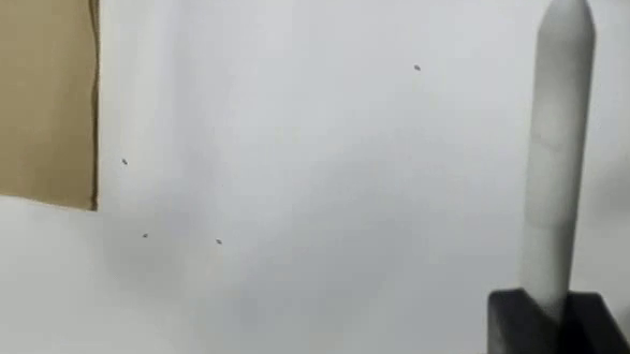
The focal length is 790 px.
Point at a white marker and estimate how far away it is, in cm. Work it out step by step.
Position in the image: (563, 60)
Edge pixels: (530, 144), (583, 148)
Span in the image = √((583 − 530)² + (148 − 144)²) = 53 px
True span ≈ 1.0 cm
Depth = focal length × true span / span in the image = 790 × 1.0 / 53 = 14.9 cm
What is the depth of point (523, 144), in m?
0.359
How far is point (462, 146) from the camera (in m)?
0.368
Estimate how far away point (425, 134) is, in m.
0.372
